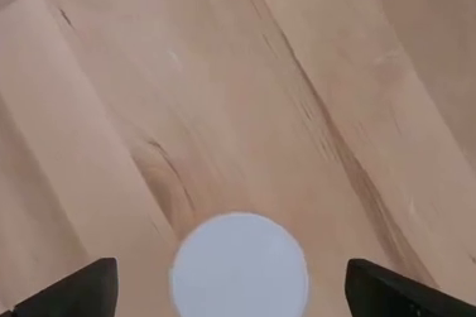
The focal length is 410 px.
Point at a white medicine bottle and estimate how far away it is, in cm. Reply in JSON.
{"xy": [238, 283], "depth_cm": 13.2}
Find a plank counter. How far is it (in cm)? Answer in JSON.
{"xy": [24, 124], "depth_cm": 19.9}
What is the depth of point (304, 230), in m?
0.20
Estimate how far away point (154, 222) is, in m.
0.20
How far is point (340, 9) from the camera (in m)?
0.20
